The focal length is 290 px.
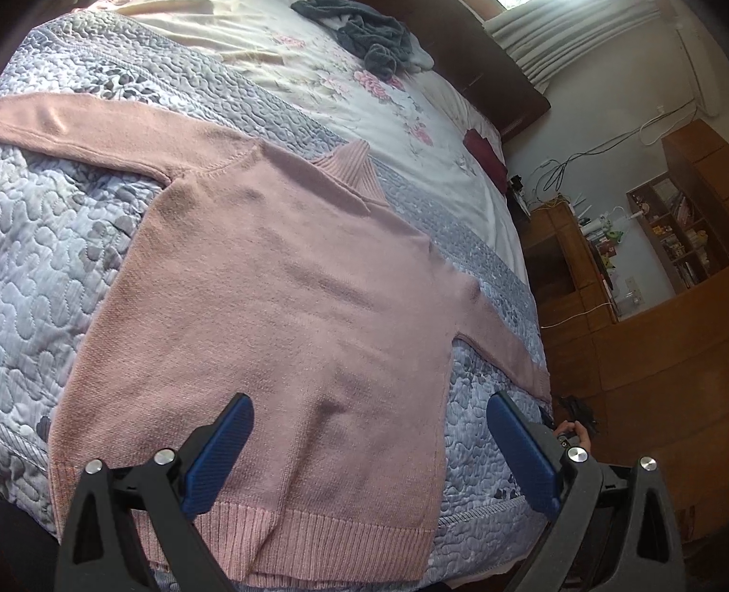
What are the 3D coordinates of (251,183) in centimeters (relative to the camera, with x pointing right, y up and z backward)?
(-15.5, 15.6, -36.1)

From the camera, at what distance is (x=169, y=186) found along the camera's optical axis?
0.826ft

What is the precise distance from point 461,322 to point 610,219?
8.464 feet

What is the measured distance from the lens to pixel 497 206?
3.558 ft

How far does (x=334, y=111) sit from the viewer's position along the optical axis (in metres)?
0.595

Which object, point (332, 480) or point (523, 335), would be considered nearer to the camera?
point (332, 480)

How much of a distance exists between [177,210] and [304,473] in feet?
0.984

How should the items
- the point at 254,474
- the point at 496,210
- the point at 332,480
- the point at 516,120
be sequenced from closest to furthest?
the point at 254,474 < the point at 332,480 < the point at 496,210 < the point at 516,120

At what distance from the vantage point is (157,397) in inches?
7.18

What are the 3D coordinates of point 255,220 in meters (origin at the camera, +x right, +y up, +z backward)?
(-0.136, 0.095, -0.338)

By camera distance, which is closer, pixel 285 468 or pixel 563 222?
pixel 285 468

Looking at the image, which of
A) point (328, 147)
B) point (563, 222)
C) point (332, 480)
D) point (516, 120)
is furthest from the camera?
point (563, 222)

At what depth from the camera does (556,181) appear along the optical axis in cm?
184.9

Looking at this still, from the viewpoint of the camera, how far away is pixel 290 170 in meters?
0.422

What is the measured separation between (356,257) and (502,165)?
4.285ft

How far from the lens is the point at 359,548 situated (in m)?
0.226

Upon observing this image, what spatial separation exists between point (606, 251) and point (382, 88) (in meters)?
2.346

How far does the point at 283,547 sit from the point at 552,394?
174.6 centimetres

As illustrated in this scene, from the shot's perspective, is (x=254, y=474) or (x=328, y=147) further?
(x=328, y=147)

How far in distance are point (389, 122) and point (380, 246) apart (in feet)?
1.682

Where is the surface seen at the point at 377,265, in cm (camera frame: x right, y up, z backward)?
(1.9, 4.6, -43.5)

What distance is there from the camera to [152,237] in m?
0.230

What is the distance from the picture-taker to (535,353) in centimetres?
70.7
